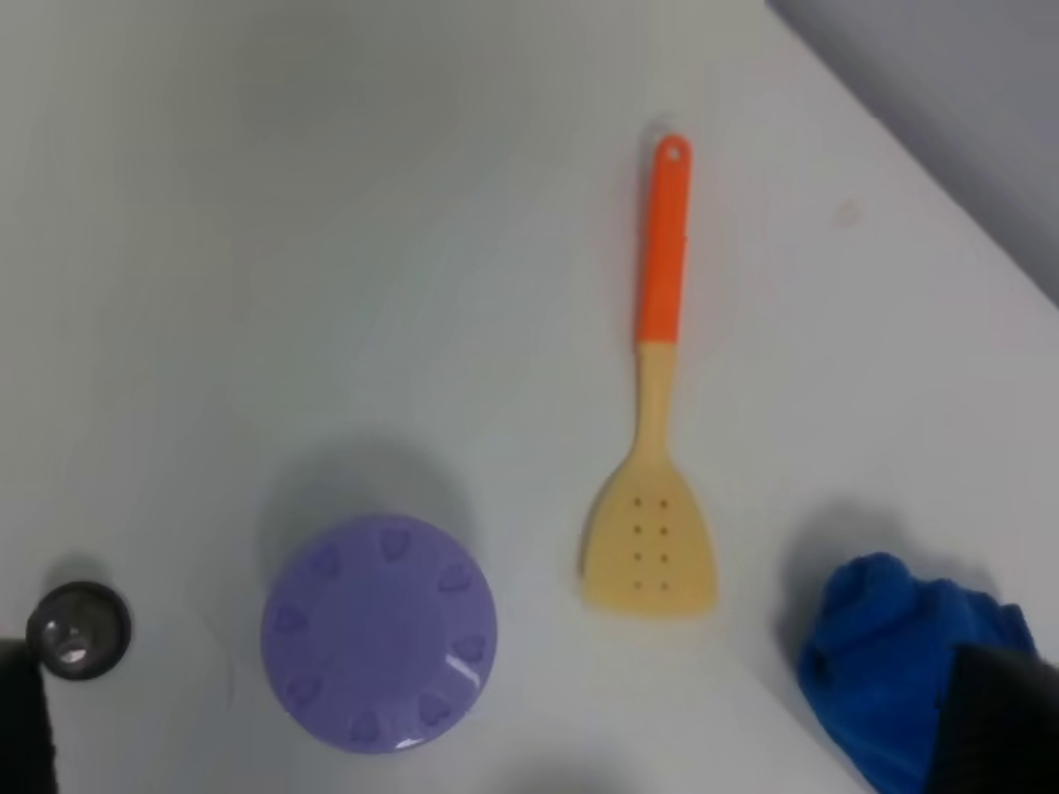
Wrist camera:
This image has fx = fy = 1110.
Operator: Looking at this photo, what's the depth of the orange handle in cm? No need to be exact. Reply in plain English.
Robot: The distance from the camera to the orange handle is 42 cm.
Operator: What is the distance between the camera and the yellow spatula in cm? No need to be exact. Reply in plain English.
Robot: From where the picture was taken, the yellow spatula is about 41 cm away.
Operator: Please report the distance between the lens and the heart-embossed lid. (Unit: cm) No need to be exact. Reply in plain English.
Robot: From the viewpoint of this photo, the heart-embossed lid is 33 cm away.
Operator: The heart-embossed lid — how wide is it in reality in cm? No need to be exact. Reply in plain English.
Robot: The heart-embossed lid is roughly 7 cm across.
